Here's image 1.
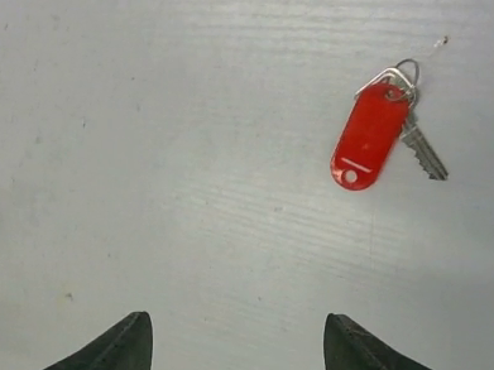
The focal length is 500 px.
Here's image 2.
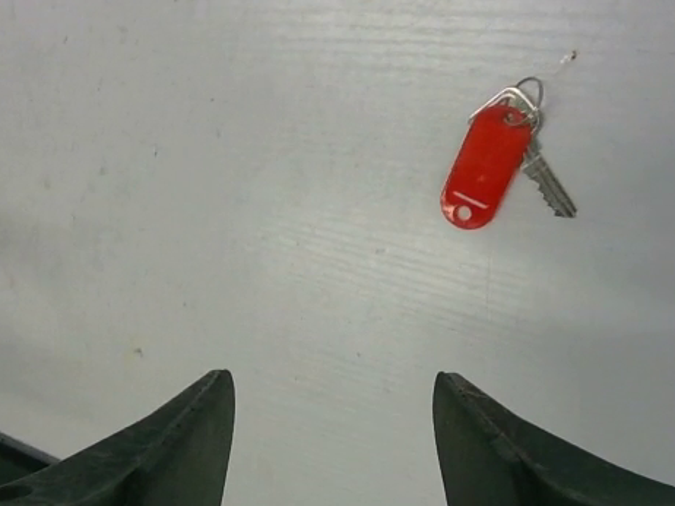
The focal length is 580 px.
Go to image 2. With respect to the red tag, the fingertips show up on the left side of the frame.
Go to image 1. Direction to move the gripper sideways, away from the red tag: left.
